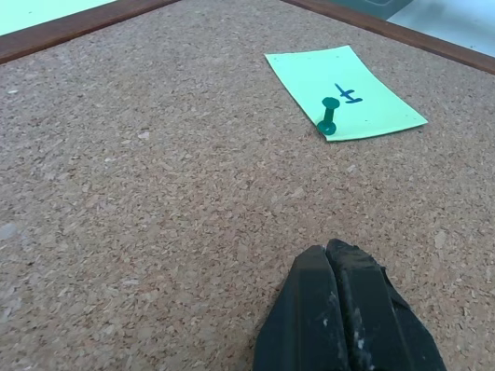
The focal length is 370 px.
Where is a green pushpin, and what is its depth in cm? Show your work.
Pixel: (326, 120)
Opposite edges: (325, 135), (330, 97)
Size in pixels = sqrt((330 - 325)^2 + (135 - 97)^2) = 38 px
Actual size: about 1.5 cm
Depth = focal length * actual size / size in pixels = 370 * 1.5 / 38 = 14.6 cm
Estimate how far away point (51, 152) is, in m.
0.123
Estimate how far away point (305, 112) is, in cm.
15.8
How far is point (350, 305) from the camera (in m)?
0.068
